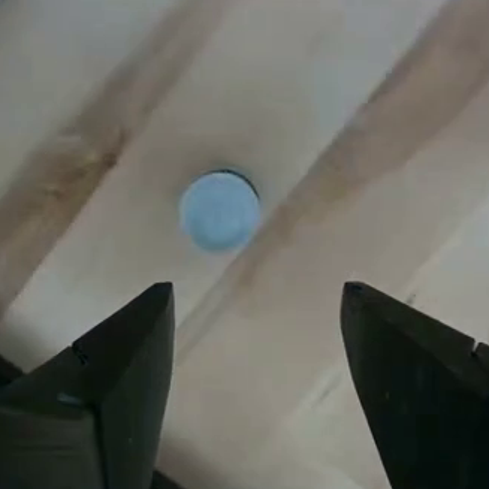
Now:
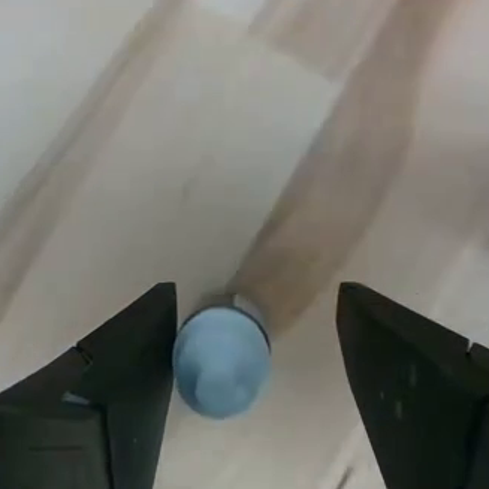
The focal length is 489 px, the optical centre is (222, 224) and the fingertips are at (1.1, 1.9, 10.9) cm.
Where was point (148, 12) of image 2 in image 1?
out of view
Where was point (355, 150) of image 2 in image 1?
[473, 29]
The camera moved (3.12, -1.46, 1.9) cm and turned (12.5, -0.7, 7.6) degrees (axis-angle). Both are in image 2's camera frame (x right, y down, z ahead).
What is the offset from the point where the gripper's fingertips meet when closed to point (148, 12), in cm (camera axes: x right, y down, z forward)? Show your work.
Match in image 1: out of view, so can't triangulate
Estimated depth ≈ 12.1 cm
Right of the camera = (x − centre x) × depth ÷ focal length = (148 − 222) × 12.1 ÷ 489 = -1.8 cm
Down from the camera = (y − centre y) × depth ÷ focal length = (12 − 224) × 12.1 ÷ 489 = -5.2 cm
Offset = (right, down, depth) − fingertips = (-1.8, -5.2, 12.1) − (1.1, 1.9, 10.9) = (-2.9, -7.1, 1.2) cm
Is that point where the fingertips would close? no
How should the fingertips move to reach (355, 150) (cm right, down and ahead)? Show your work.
Match in image 1: (473, 29)
Lens distortion: small
Without the rotation = (473, 29) rotated by (-12.5, 0.7, -7.6) degrees = (444, 114)
Shift in x = 444 − 355 = 89 px
Pixels from centre = 444 − 222 = 222 px
Depth = (focal length × move right − pixels from centre × move ahead) ÷ shift = (489 × 3.12 − 222 × 1.9) ÷ 89 = (1525.68 − 421.8) ÷ 89 = 1103.88 ÷ 89 = 12.4 cm
Right of the camera = (x − centre x) × depth ÷ focal length = (355 − 222) × 12.4 ÷ 489 = 3.4 cm
Down from the camera = (y − centre y) × depth ÷ focal length = (150 − 224) × 12.4 ÷ 489 = -1.9 cm
Offset = (right, down, depth) − fingertips = (3.4, -1.9, 12.4) − (1.1, 1.9, 10.9) = (2.3, -3.8, 1.5) cm
Is that point where the fingertips would close? no
